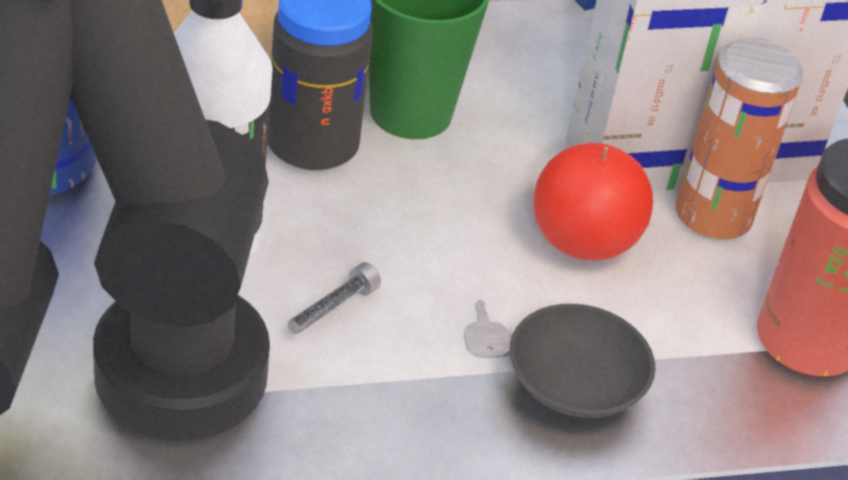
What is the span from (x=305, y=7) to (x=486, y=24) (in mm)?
245

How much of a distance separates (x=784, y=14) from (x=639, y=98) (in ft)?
0.343

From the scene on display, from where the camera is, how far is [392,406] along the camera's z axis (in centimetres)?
98.4

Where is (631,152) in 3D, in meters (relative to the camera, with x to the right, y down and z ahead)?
(0.138, -0.058, 1.116)

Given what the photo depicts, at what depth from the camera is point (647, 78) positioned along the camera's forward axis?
42.21 inches

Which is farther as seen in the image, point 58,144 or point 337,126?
point 337,126

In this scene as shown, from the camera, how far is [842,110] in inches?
48.71

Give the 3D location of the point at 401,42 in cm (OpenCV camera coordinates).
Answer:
(-1.5, -12.8, 109.2)

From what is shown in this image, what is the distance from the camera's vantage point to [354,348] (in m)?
1.013

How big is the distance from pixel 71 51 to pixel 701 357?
45.1 cm

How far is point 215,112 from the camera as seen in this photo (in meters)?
0.960

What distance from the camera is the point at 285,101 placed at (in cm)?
108.4

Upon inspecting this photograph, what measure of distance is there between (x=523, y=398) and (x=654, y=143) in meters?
0.217

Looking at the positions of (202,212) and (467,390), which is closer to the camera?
(202,212)

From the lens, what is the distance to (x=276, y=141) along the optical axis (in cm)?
111.3

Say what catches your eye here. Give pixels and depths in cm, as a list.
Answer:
- key [486,336]: 102.8 cm
- bowl [582,360]: 102.1 cm

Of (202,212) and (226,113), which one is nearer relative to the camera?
(202,212)

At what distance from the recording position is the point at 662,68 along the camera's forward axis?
1069 millimetres
